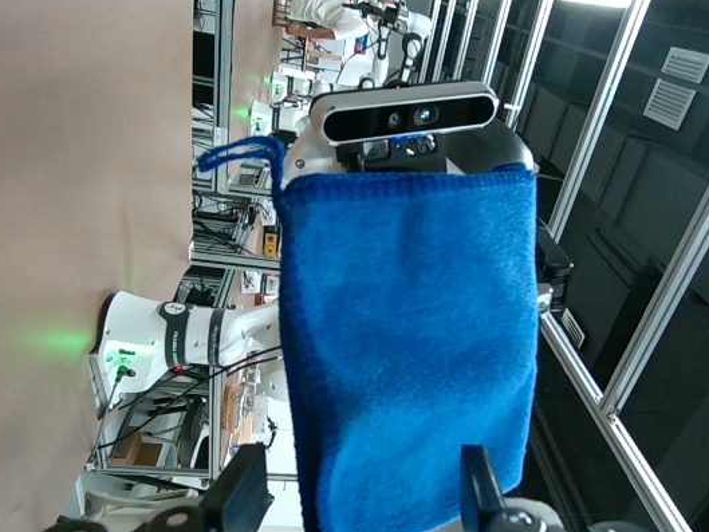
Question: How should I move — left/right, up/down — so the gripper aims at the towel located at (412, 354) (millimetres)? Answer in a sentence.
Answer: In the plane perpendicular to the gripper's axis, the tool must move to align with the towel by 16 mm right and 41 mm up.

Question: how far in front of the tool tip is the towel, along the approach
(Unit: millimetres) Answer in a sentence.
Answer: Counting only the direction the gripper points, the towel is ahead of the jaw tips by 11 mm.

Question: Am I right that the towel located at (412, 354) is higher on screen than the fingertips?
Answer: Yes.

